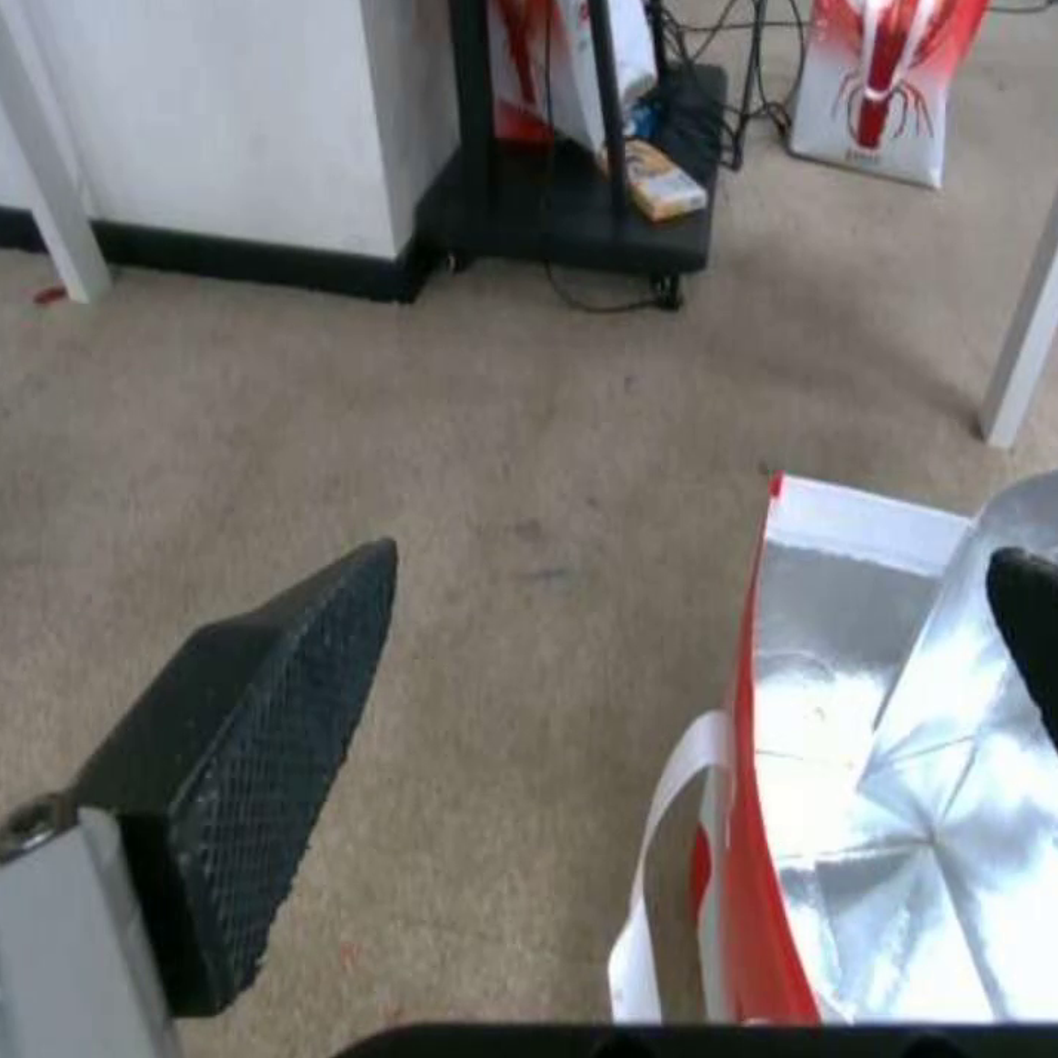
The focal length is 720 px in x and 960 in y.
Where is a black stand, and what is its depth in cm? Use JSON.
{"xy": [508, 200], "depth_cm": 102.0}
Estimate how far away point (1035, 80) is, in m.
1.792
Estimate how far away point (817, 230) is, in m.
1.191
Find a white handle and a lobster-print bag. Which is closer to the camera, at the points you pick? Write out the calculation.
White handle: pixel (707, 746), depth ≈ 29.0 cm
Lobster-print bag: pixel (885, 52), depth ≈ 122.2 cm
Comparison: 29.0 < 122.2
Closer: white handle
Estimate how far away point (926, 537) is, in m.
0.323
